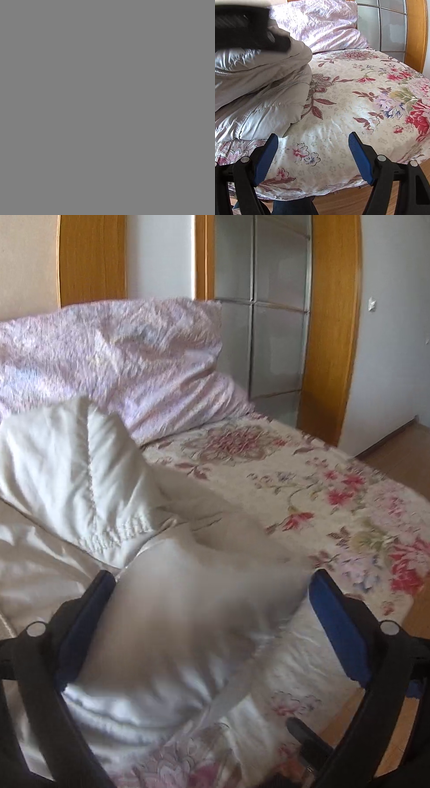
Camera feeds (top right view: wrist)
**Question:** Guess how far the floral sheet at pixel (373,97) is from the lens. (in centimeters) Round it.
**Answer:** 23 cm

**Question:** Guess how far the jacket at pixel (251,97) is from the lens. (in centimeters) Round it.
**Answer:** 17 cm

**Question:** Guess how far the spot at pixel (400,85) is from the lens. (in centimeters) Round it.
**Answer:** 26 cm

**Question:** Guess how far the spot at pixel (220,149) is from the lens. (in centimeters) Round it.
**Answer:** 15 cm

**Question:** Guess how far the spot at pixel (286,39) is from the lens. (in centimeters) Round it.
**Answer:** 9 cm

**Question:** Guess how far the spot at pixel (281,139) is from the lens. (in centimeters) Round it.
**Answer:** 17 cm

